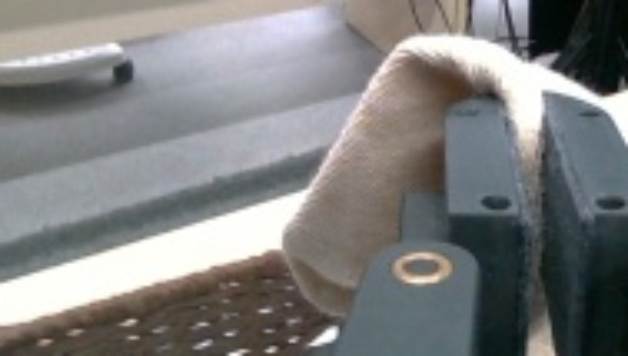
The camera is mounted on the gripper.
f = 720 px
depth at the point at (191, 98): 1.95 m.
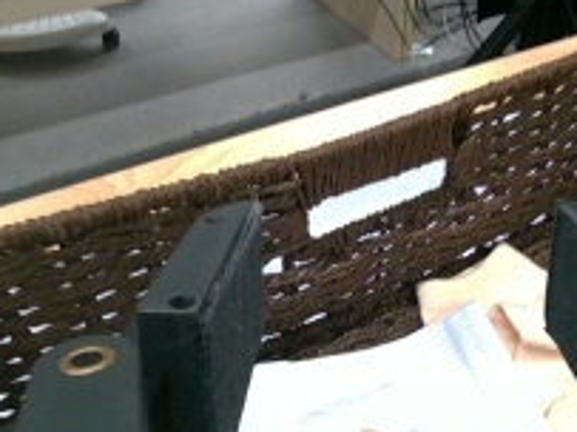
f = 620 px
depth at the point at (194, 115): 1.62 m.
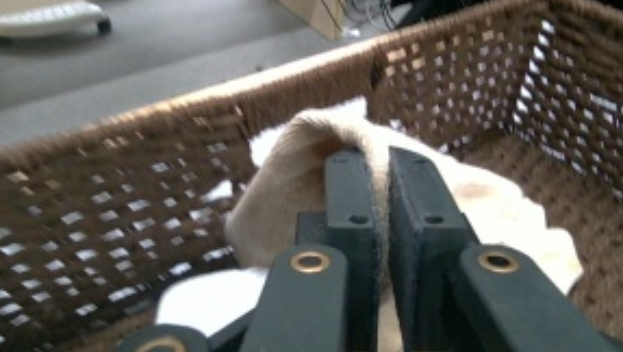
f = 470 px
depth at the point at (485, 311): 0.06 m.
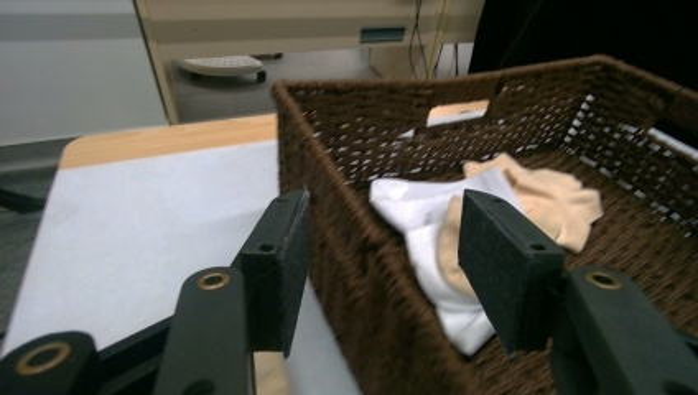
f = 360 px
depth at the point at (389, 53): 2.00 m.
